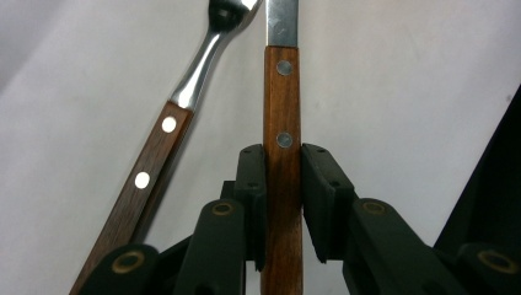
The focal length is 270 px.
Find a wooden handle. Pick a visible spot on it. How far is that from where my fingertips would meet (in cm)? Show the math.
Where the fingertips would meet: at (283, 165), depth ≈ 11.4 cm
Wooden handle: at (141, 192), depth ≈ 11.6 cm
Forward = object depth - fingertip depth = 11.6 - 11.4 = 0.2 cm
Right of the fingertips ≈ -6.1 cm
Down from the fingertips ≈ 1.2 cm
Total distance = √(forward² + right² + down²) = √(0.2² + (-6.1)² + 1.2²) = 6.2 cm
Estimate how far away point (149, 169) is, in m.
0.117
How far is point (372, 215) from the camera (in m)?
0.064
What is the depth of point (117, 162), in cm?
12.4
